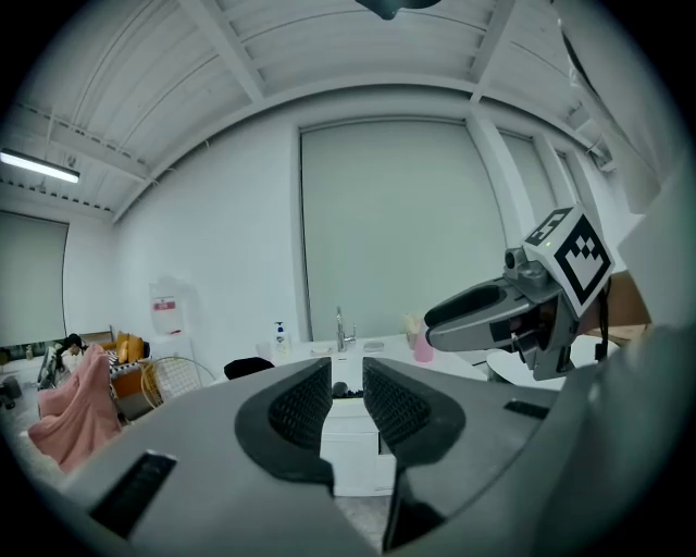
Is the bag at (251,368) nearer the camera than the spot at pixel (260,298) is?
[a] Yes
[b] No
a
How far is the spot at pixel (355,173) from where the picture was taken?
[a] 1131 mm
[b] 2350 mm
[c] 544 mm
a
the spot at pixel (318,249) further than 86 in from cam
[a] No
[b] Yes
a
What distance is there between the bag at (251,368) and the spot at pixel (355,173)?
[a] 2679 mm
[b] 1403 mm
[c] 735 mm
b
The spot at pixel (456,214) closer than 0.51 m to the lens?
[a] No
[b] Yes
a
